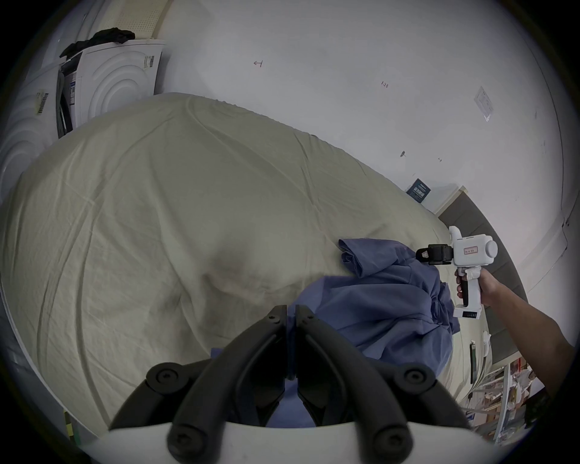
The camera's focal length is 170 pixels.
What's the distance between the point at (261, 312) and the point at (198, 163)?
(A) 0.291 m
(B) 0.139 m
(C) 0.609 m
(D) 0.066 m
A
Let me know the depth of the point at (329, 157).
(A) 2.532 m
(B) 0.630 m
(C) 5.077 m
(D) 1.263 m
B
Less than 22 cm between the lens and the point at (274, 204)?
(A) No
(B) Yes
A
